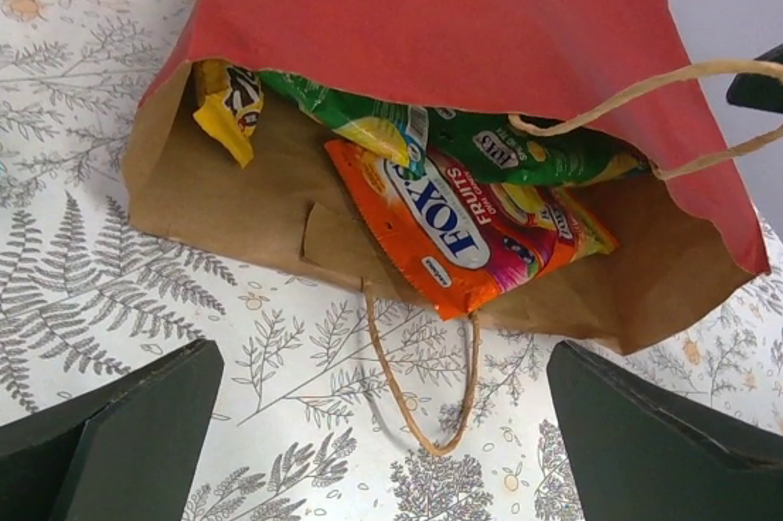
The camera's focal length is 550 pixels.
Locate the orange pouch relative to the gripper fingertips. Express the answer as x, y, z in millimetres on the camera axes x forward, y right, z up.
(191, 47, 46)

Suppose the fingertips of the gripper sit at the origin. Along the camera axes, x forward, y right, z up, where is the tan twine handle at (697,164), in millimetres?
(66, 122, 66)

